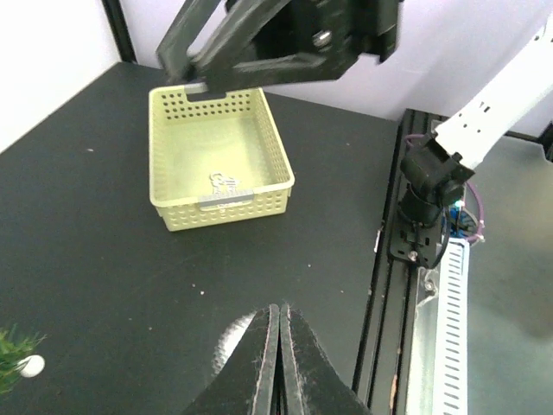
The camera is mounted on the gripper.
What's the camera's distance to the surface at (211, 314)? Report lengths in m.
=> Around 0.458m.
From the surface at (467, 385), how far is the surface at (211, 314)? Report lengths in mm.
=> Around 338mm.
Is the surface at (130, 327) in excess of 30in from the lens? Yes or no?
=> No.
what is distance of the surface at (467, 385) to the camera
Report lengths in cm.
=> Around 41.7cm.
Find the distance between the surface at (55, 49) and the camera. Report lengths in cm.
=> Around 70.8cm.
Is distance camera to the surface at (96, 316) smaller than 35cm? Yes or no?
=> No.
